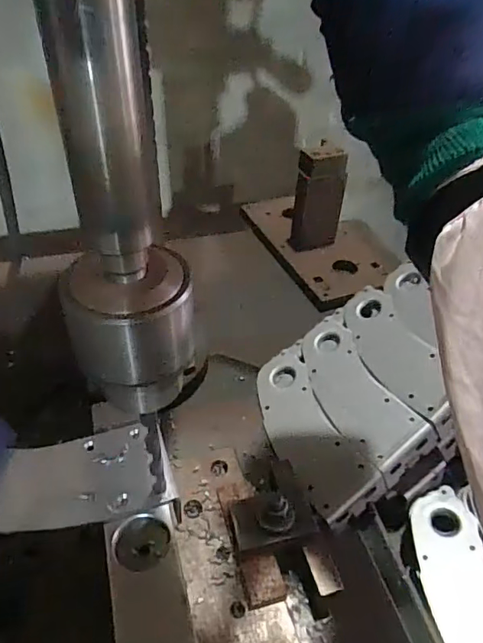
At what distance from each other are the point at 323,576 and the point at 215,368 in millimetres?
264

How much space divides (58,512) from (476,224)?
0.27 m

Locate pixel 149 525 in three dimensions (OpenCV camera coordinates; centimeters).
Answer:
(-5.6, 12.5, 30.8)

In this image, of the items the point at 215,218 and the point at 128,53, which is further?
the point at 215,218

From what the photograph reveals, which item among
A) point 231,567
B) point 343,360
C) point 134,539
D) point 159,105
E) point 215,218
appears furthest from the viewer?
point 215,218

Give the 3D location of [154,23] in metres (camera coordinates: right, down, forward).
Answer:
(-0.166, -0.572, 0.964)

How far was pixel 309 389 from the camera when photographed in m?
0.50

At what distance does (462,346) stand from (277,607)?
242 mm

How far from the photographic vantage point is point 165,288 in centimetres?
19.5

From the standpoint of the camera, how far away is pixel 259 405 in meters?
0.51

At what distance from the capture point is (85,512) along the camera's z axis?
0.30 metres

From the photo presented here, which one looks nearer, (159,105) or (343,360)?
(343,360)

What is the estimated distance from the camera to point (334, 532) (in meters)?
0.42

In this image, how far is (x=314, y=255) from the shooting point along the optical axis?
2.611 feet

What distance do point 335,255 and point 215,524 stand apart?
513 millimetres

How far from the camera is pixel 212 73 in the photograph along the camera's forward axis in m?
1.05

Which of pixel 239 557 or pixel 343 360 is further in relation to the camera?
pixel 343 360

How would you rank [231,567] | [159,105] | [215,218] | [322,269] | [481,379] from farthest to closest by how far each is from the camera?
[215,218] → [159,105] → [322,269] → [231,567] → [481,379]

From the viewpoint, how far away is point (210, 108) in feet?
3.60

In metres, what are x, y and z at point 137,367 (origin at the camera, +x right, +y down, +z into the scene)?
(-0.044, 0.019, 0.210)

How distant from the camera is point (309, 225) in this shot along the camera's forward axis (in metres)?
0.78

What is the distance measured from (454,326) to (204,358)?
341mm

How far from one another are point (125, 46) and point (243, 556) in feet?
1.13
